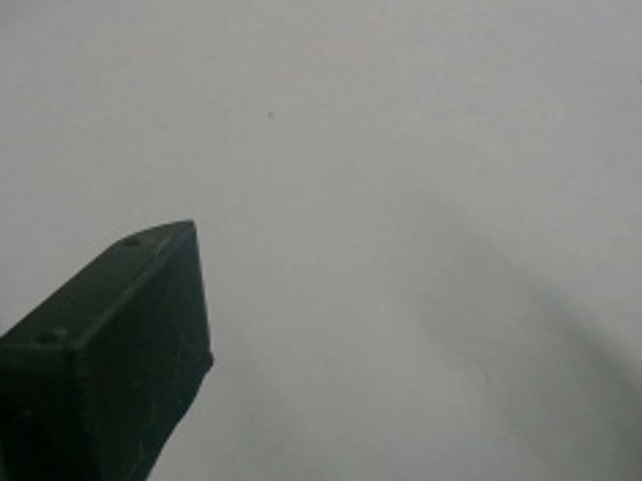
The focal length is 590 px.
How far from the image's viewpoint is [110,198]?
0.21 m

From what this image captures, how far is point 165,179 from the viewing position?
20.3 cm

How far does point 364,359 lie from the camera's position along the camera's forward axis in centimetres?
14.6

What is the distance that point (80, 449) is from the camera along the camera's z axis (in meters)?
0.07

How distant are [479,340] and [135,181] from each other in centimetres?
13.0

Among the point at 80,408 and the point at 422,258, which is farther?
the point at 422,258

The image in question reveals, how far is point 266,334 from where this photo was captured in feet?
0.53

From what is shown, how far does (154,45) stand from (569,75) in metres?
0.16

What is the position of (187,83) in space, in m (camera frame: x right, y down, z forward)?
(-0.046, -0.055, 0.220)

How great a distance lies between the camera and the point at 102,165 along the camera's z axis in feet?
0.72

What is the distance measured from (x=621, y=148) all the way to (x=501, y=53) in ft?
0.16

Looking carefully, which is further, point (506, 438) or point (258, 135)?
point (258, 135)

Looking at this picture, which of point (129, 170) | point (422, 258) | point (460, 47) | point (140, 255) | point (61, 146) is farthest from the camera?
point (61, 146)

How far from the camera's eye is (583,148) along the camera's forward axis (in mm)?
146

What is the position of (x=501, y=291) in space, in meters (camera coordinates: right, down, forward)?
(0.044, 0.012, 0.139)

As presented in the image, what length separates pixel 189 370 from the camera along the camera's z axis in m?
0.10

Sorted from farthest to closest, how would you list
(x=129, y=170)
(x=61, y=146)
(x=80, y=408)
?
1. (x=61, y=146)
2. (x=129, y=170)
3. (x=80, y=408)

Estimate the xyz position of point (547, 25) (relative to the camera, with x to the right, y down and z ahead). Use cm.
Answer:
(6.6, -6.2, 16.7)

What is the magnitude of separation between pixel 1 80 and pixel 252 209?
155 millimetres

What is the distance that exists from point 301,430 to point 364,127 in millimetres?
88

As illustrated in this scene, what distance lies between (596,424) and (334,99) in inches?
4.76

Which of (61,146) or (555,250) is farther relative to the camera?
(61,146)

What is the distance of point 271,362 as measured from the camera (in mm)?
157
